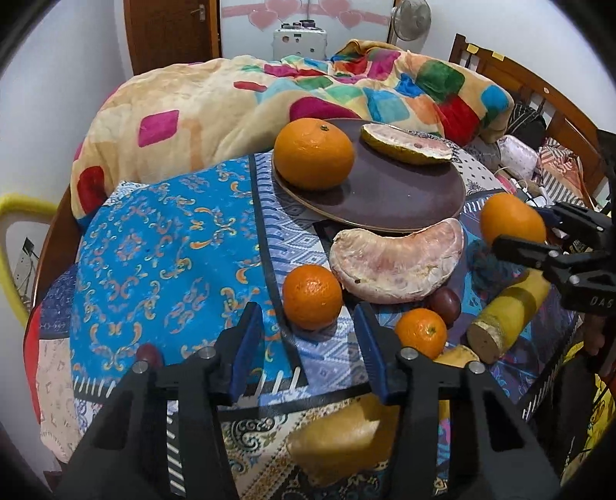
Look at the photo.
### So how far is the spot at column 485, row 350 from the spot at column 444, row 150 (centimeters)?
21.4

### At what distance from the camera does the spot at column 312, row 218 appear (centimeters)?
19.0

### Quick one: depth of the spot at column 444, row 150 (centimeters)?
22.1

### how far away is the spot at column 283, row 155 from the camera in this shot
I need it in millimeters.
169

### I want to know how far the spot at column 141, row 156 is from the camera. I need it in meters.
0.347

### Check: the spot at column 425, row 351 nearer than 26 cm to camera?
yep

